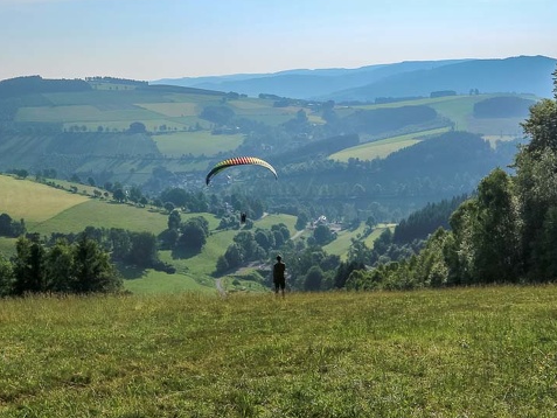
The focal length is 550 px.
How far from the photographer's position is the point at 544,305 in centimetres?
1983

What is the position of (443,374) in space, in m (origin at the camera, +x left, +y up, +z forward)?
(-3.32, -3.37, 12.10)

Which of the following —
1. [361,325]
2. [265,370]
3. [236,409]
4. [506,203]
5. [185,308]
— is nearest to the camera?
[236,409]

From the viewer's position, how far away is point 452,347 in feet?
46.3

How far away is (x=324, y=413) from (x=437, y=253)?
63128mm

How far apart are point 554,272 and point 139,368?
129 ft

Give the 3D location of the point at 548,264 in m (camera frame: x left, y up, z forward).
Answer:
(-20.04, -4.06, 44.69)

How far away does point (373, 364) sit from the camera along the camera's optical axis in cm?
1281

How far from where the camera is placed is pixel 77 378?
38.4 feet

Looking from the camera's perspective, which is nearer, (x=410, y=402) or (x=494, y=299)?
(x=410, y=402)

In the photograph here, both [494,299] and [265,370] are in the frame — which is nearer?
[265,370]

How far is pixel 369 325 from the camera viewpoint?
17.1 metres

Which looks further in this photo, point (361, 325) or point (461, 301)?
point (461, 301)

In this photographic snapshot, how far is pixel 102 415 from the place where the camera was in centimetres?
979

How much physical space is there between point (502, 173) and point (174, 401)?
151ft

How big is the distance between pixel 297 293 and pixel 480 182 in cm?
3164

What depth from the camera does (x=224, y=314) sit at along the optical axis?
779 inches

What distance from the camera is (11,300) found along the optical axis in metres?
21.9

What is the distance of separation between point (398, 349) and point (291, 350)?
8.43 ft

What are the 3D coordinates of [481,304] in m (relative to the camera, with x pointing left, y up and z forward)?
(-7.15, -3.36, 21.04)

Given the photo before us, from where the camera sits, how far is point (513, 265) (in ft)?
160

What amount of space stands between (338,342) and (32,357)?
762cm

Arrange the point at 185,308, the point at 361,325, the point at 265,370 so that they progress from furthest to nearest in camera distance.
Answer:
the point at 185,308 > the point at 361,325 > the point at 265,370
